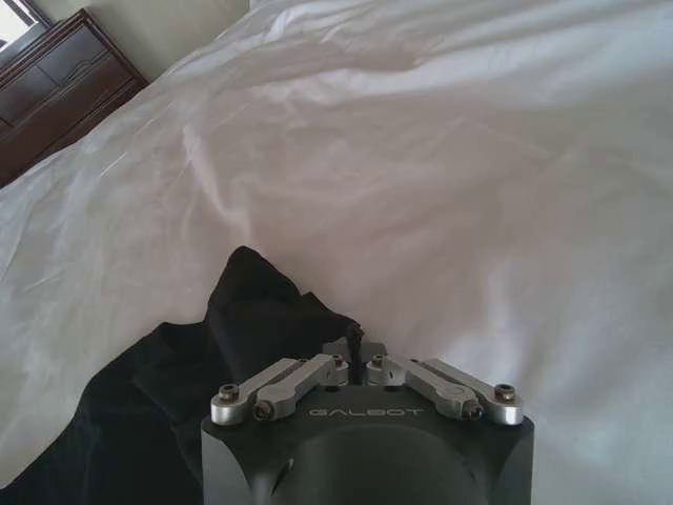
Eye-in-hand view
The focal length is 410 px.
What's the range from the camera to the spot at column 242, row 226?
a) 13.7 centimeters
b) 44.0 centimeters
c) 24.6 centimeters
b

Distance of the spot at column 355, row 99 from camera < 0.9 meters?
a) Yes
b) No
a

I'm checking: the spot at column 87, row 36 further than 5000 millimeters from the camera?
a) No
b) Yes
a

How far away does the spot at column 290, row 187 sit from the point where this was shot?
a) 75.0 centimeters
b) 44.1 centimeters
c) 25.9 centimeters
b

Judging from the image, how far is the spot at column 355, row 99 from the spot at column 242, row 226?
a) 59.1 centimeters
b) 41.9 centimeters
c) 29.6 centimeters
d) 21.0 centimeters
d

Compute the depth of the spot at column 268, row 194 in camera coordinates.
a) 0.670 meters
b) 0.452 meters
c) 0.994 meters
b

